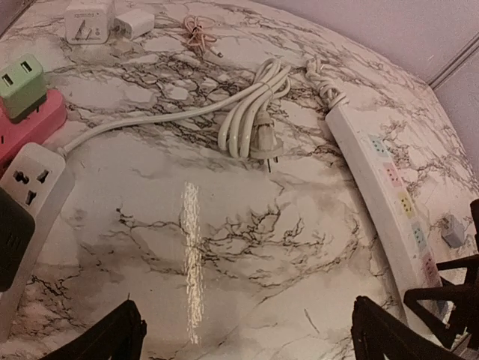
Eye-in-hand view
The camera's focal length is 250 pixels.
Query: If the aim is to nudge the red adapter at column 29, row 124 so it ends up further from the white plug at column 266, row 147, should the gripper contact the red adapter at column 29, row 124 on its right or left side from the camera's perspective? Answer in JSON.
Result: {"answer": "right"}
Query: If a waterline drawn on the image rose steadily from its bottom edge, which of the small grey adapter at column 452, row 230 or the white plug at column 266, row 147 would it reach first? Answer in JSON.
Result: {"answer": "the small grey adapter"}
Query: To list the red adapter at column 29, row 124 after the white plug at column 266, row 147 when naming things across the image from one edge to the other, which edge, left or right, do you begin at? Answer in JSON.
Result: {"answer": "right"}
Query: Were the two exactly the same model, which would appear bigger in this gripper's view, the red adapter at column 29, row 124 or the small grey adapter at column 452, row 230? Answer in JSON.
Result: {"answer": "the red adapter"}
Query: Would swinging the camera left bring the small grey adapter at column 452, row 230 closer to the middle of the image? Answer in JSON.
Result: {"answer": "no"}
